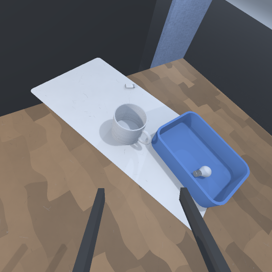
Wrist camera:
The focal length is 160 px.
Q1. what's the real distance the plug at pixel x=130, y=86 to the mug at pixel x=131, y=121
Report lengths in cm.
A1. Roughly 15.7 centimetres

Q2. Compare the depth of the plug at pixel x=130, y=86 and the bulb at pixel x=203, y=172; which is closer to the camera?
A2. The bulb

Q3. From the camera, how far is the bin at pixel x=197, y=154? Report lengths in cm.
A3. Roughly 48.9 centimetres

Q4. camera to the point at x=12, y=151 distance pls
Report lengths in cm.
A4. Roughly 38.3 centimetres

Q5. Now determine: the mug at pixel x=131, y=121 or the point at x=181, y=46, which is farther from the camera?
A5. The point at x=181, y=46

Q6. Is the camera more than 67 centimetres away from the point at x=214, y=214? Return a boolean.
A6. False

